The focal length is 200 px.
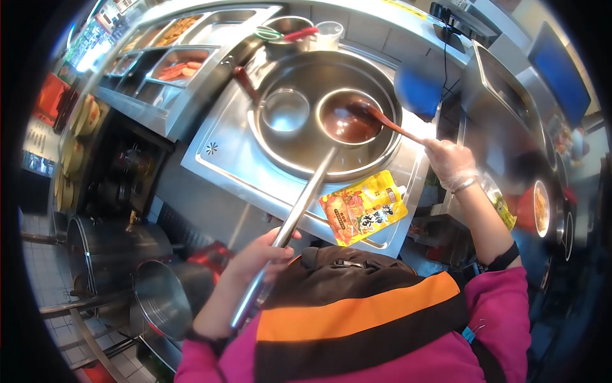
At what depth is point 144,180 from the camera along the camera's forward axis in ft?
3.359

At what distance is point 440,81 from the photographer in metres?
0.499

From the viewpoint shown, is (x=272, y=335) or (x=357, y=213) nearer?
(x=272, y=335)

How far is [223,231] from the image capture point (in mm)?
1209

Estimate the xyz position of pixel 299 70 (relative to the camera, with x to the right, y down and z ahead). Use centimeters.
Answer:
(-4.9, -36.0, 44.6)

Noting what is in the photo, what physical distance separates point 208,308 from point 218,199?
100.1cm

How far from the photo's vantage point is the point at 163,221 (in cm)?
113.3

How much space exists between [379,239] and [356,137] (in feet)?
0.881

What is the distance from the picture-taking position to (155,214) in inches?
43.78

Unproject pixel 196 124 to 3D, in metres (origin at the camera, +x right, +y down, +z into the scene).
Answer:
(-0.395, -0.252, 0.510)

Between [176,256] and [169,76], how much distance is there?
109.2 cm

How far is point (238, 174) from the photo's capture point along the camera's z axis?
0.468 metres

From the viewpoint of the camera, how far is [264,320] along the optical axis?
0.562ft

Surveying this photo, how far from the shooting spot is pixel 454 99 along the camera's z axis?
53.6cm

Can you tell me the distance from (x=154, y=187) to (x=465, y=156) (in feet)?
5.766

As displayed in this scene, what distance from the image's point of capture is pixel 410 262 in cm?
114.1

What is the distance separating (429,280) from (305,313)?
0.514 ft

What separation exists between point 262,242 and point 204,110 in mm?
535

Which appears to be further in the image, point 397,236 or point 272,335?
point 397,236

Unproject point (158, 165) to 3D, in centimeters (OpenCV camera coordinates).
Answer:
(-118.2, -27.5, 107.2)
